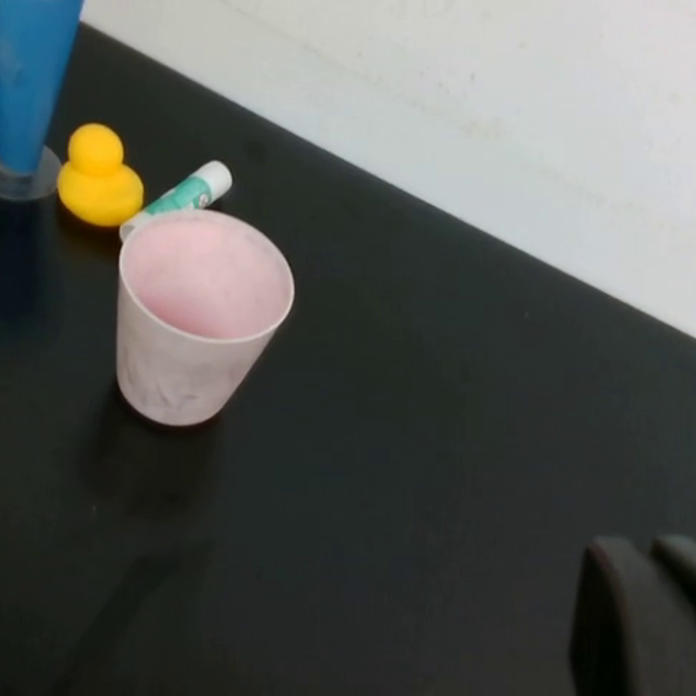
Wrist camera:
- In which direction, right or left, would the pink cup travel across the frame if it were brought toward the middle?
= right
- With col = int(2 * x / width), which index would the pink cup get, column 1 or column 0?
= column 0
